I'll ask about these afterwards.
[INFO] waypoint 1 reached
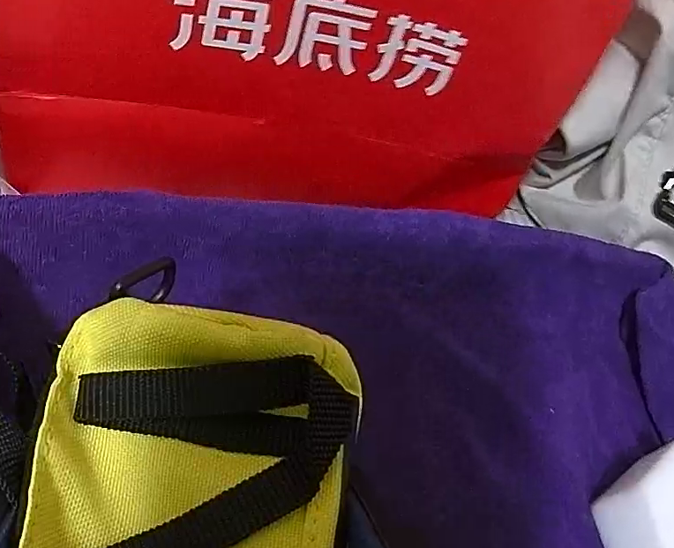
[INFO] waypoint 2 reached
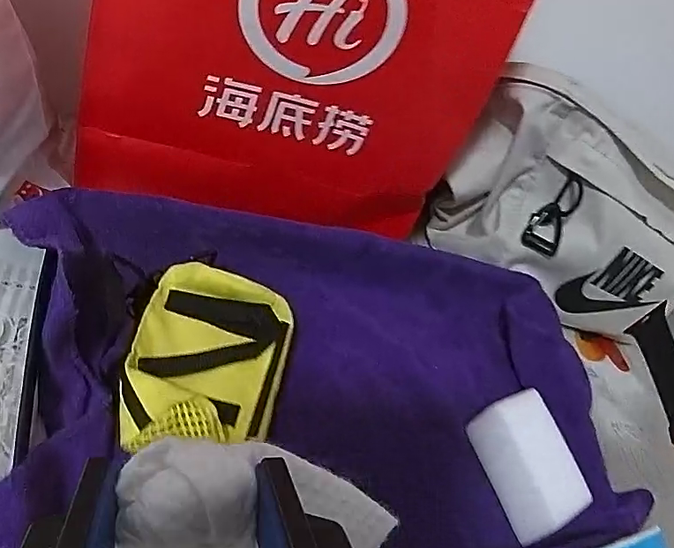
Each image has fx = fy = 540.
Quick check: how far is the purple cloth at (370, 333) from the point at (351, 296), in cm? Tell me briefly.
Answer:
About 2.7cm, straight-line.
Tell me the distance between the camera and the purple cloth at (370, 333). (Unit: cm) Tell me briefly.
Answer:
About 33.1cm.
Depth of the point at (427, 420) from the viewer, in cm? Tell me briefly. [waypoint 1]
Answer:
Close to 19.6cm.
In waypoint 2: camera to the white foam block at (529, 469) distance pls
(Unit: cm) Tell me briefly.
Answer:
Estimated at 27.5cm.
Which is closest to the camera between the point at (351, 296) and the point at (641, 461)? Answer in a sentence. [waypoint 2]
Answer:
Pretty sure it's the point at (351, 296).
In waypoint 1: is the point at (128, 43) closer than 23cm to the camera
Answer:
Yes
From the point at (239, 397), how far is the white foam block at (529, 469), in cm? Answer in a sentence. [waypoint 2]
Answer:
They're about 16.7cm apart.
